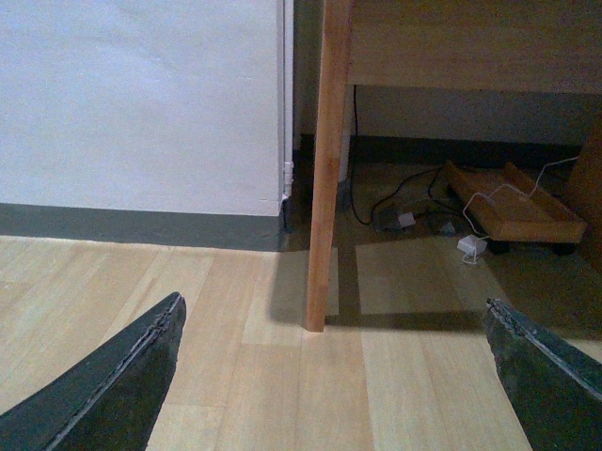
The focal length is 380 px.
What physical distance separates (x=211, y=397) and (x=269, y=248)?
437 mm

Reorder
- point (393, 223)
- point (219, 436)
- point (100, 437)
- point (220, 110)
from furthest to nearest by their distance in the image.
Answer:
point (393, 223) > point (220, 110) > point (219, 436) > point (100, 437)

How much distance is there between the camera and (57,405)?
0.205 feet

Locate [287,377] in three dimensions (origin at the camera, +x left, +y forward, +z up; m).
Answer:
(0.024, 0.686, -0.268)

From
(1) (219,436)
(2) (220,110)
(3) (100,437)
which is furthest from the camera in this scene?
(2) (220,110)

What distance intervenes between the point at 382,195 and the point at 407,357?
27.53 inches

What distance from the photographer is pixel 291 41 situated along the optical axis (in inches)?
30.52

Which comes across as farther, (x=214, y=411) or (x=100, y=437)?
(x=214, y=411)

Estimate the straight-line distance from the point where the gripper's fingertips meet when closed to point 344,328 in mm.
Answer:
725

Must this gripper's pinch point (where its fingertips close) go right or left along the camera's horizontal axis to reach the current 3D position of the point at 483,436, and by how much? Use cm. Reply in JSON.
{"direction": "right", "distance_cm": 28.1}

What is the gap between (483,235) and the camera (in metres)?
1.10

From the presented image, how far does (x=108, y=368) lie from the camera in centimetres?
7.1

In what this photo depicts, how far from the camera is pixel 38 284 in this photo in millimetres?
905

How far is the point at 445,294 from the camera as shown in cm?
89.9

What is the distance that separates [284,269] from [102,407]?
898 mm

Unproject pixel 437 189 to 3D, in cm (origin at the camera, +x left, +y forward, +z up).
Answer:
(-50.4, 137.6, 15.3)

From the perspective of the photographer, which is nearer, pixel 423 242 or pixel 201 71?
pixel 201 71

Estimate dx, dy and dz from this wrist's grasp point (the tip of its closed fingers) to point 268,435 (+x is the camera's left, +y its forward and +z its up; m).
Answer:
(0.060, 0.490, -0.303)

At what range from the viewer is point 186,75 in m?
0.79

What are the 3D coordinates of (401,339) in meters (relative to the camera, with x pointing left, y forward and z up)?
(-0.207, 0.770, -0.224)

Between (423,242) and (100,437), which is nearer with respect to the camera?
(100,437)

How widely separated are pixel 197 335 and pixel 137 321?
72.9 cm

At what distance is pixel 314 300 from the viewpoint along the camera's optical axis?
67.4 cm

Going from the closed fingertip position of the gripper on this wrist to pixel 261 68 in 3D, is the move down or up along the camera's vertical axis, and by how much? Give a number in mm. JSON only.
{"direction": "up", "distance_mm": 365}

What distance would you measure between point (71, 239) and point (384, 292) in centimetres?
81.2

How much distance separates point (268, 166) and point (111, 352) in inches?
32.13

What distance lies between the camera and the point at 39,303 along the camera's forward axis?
2.754 ft
